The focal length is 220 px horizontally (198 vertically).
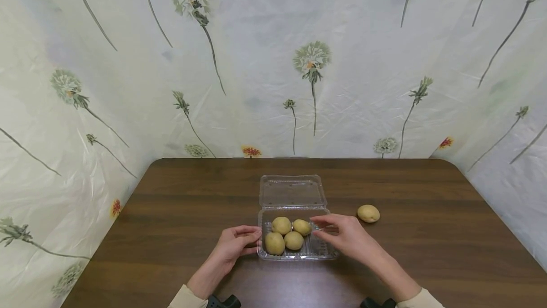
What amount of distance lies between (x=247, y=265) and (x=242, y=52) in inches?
21.11

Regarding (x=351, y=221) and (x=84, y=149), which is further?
(x=84, y=149)

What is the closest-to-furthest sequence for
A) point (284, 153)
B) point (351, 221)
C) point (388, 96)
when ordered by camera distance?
point (351, 221), point (388, 96), point (284, 153)

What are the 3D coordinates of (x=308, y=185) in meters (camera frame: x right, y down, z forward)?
(0.101, 0.103, 0.654)

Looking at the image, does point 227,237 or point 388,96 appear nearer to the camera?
point 227,237

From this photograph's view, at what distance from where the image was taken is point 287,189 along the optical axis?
0.65 metres

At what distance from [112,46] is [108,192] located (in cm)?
38.9

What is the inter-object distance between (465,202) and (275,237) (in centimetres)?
52.2

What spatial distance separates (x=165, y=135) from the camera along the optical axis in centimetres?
67.7

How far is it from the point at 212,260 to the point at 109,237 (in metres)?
0.33

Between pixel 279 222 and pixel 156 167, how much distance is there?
19.13 inches

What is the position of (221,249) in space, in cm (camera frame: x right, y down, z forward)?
(-10.3, 20.9, 43.6)

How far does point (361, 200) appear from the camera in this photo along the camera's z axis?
64.2cm

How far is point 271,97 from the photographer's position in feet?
1.97

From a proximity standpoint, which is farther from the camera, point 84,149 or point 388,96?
point 388,96

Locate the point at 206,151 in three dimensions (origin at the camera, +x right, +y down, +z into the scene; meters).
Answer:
(-0.227, -0.009, 0.739)

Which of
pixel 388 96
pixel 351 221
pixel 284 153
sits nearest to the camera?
pixel 351 221

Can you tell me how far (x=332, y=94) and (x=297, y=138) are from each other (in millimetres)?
196

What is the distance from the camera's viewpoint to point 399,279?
0.37 m

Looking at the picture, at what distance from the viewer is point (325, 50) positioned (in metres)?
0.49

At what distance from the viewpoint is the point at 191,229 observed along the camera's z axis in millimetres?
557

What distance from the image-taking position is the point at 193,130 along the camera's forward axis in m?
0.66

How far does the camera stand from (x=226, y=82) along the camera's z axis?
0.56 m
